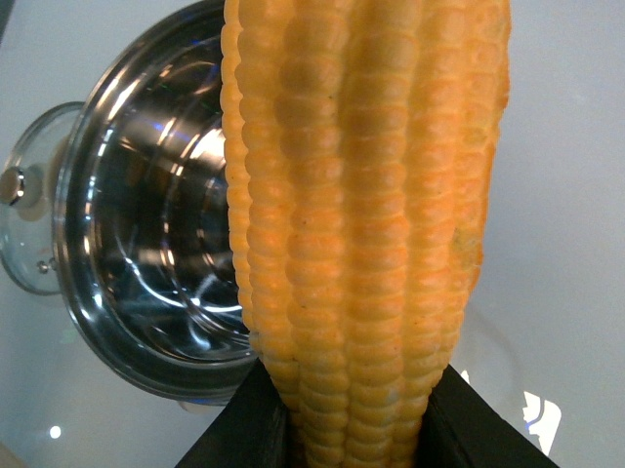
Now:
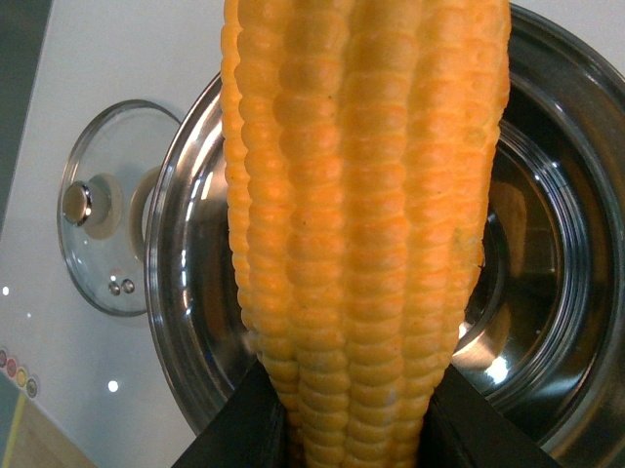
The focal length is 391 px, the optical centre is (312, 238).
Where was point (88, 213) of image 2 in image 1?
[20, 194]
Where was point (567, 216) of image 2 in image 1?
hidden
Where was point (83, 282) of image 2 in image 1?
[12, 263]
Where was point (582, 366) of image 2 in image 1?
hidden
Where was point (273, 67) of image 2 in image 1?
moved
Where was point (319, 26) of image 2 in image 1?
moved
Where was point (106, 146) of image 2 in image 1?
[47, 142]
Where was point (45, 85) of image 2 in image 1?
out of view
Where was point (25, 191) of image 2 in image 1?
out of view
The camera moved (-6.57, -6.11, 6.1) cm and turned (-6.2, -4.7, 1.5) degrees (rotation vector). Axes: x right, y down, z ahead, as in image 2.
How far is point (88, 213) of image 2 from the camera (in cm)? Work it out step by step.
In image 1: (20, 194)
Lens distortion: small
With the camera's turn undone = (20, 194) rotated by (6.2, 4.7, -1.5) degrees = (61, 161)
Disparity in y = 161 - 213 = -52 px
Pixels from centre = 161 - 238 = -77 px
Depth = (focal length * move down - pixels from centre * move ahead) / disparity = (391 * (-6.11) - (-77) * 6.1) / (-52) = (-2389.01 - (-469.7)) / (-52) = -1919.31 / (-52) = 36.9 cm
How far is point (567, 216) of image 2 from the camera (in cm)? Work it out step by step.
In image 1: hidden, so can't triangulate
Depth: about 16.3 cm
